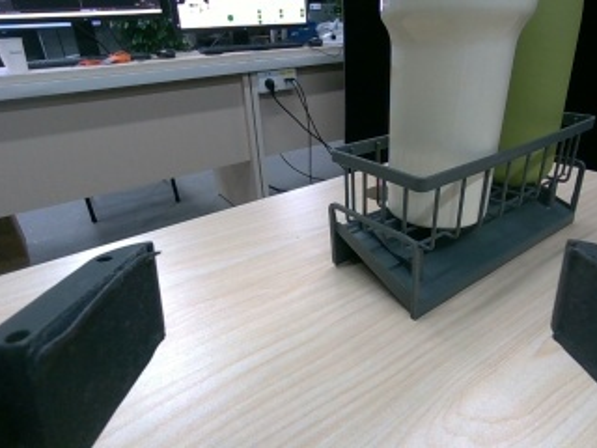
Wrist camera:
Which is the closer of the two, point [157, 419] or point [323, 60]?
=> point [157, 419]
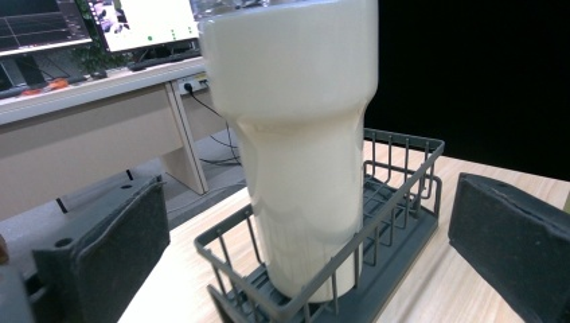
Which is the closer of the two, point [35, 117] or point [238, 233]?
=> point [238, 233]
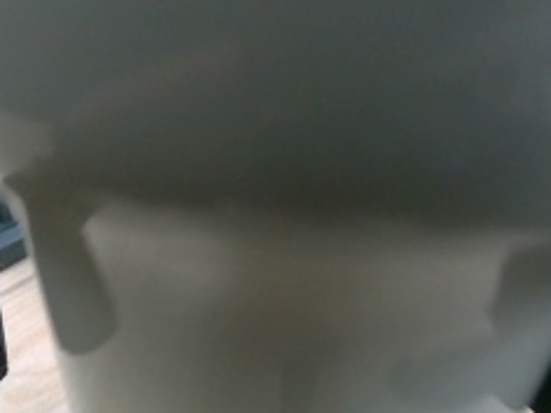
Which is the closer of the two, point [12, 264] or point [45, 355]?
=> point [45, 355]
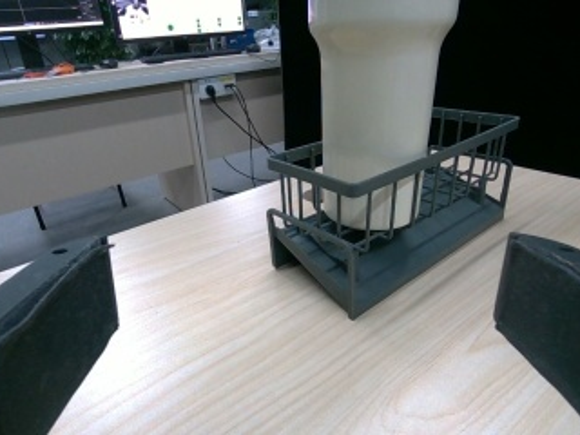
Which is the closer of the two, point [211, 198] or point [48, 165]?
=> point [48, 165]
